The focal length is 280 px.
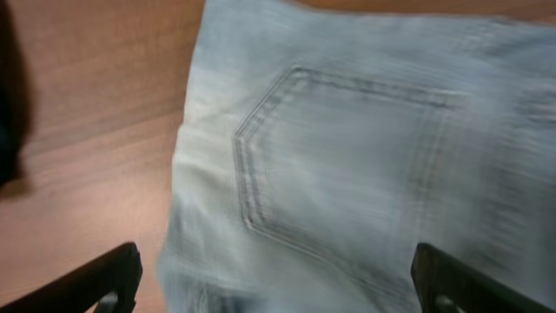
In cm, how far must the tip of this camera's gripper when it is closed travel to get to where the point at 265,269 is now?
10.3

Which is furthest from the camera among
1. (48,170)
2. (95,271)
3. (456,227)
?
(48,170)

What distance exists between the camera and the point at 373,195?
0.622 feet

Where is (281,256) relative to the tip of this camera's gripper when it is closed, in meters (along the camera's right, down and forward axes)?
(0.003, 0.033, 0.094)

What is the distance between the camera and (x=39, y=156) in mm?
207

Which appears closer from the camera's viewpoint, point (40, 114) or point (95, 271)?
point (95, 271)

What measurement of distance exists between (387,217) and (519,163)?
0.094 metres

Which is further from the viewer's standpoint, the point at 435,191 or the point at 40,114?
the point at 40,114

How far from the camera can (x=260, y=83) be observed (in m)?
0.205

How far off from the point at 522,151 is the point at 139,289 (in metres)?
0.273

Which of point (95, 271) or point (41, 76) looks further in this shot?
point (41, 76)

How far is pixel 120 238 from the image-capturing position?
0.643 feet

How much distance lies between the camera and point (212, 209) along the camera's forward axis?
0.639ft

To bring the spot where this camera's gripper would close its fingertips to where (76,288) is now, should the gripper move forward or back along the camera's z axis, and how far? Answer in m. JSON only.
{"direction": "back", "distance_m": 0.030}

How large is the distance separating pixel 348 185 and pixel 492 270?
0.105m

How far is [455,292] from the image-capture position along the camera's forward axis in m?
0.074

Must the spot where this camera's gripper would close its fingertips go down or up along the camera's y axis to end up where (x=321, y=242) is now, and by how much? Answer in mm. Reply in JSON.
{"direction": "down", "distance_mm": 23}

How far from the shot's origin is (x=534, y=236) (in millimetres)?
179

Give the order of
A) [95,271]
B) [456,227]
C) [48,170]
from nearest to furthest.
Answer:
[95,271], [456,227], [48,170]

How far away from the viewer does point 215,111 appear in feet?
0.669

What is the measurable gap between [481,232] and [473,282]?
0.477ft

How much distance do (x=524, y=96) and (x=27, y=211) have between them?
0.360m

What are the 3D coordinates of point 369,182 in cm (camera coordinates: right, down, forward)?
(6.2, 1.7, 19.1)

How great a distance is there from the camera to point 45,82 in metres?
0.214

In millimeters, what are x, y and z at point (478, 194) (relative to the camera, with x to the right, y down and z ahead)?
(133, 25, 186)

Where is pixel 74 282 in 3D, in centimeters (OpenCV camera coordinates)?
(-4.8, 2.9, 6.5)

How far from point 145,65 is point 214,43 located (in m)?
0.054
